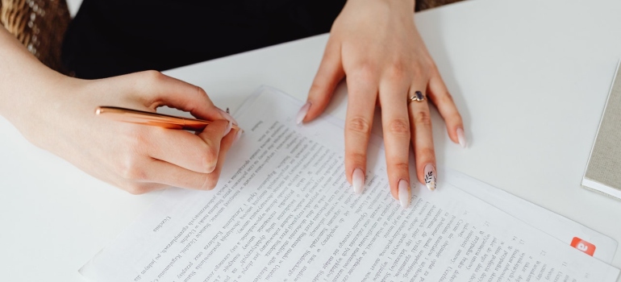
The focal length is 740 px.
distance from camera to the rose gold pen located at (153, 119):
56.8 cm.
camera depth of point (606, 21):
76.5 cm.
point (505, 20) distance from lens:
77.8 cm.
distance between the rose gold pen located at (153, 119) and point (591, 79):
41.5 cm.
